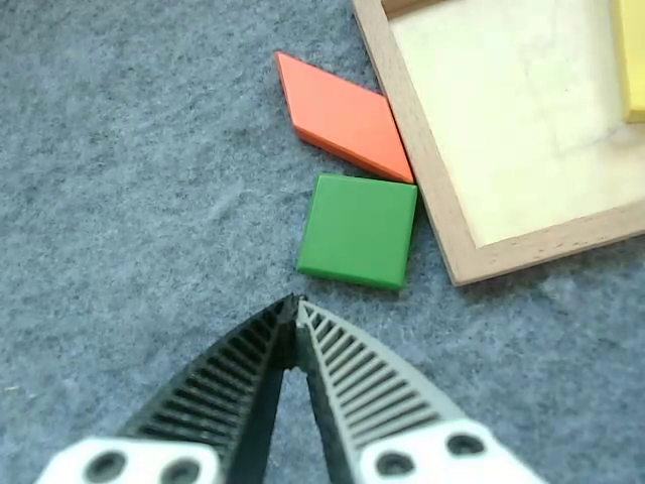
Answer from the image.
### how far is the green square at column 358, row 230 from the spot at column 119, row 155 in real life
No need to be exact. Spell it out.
Eleven centimetres

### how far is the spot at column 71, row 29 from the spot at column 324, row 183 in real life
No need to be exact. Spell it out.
Fifteen centimetres

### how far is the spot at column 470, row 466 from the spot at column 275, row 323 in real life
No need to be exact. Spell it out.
Six centimetres

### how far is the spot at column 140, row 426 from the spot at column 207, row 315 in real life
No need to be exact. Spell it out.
Eight centimetres

